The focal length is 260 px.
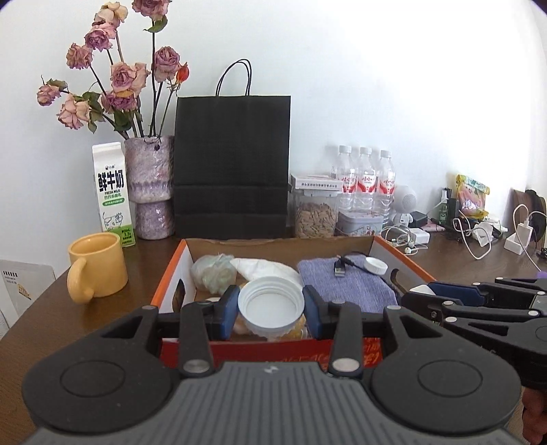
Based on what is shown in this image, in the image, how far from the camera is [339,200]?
2.096 ft

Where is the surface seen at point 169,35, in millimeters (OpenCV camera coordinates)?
(-272, -515, 497)

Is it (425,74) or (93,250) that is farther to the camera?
(425,74)

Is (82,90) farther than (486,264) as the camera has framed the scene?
Yes

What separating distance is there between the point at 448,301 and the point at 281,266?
0.22 m

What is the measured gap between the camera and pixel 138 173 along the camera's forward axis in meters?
0.49

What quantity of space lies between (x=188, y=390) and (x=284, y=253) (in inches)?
14.20

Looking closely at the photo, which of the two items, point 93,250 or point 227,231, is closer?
point 93,250

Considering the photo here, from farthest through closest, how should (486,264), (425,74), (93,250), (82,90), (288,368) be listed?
1. (425,74)
2. (82,90)
3. (486,264)
4. (93,250)
5. (288,368)

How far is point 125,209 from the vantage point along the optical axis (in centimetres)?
49.3

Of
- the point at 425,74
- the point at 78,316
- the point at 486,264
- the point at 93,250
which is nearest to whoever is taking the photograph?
the point at 78,316

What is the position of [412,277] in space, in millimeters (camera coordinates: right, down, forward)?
(197, 68, 315)

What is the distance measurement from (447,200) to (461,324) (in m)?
0.77

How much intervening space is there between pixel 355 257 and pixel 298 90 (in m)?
0.48

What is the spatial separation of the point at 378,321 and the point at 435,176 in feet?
2.66

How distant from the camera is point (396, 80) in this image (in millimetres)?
596

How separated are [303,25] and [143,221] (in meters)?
0.66

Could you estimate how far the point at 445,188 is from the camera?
71.6cm

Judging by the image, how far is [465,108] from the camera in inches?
24.95

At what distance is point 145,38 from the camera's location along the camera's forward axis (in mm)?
488

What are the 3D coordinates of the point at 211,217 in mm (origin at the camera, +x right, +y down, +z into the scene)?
(-135, -25, 557)

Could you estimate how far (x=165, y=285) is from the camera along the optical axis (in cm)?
25.9

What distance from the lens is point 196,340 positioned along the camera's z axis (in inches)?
2.78
